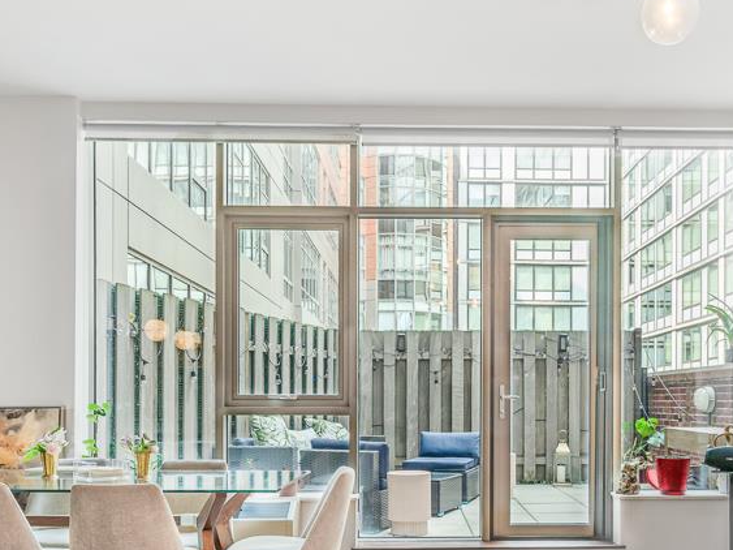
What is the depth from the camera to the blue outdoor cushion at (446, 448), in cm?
592.6
